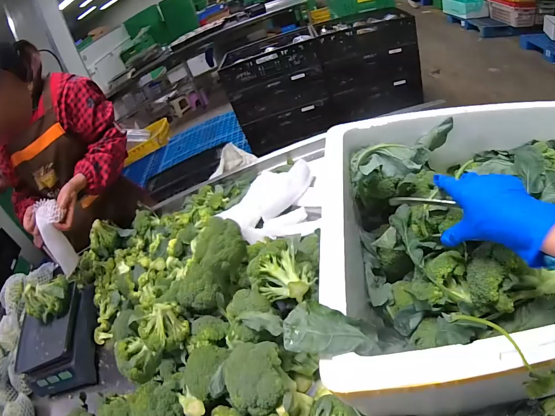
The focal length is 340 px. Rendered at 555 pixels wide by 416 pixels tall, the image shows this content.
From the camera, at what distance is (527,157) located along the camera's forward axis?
33.5 cm

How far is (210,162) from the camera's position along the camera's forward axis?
1892mm

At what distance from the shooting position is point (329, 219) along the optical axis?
42.7cm

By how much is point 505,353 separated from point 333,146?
0.39 meters

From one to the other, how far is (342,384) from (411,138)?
0.41 metres

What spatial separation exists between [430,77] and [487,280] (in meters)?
2.82

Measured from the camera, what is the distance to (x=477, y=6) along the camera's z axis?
277.8 centimetres

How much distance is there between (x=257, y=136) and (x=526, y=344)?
2.05 meters

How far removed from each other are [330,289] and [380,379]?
11.3 cm

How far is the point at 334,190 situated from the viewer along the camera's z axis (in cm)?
46.0

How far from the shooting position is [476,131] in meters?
0.50

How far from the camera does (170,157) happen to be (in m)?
2.67

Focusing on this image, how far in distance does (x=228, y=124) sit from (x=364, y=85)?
48.72 inches

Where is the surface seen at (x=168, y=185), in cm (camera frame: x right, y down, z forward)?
(-65.6, -14.4, 195.7)

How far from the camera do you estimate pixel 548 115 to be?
44.6 centimetres

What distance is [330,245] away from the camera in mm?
393

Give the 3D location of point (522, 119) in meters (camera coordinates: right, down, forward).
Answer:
(0.409, -0.173, 0.466)

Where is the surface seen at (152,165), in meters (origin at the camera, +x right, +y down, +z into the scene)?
(-1.095, -0.381, 2.783)
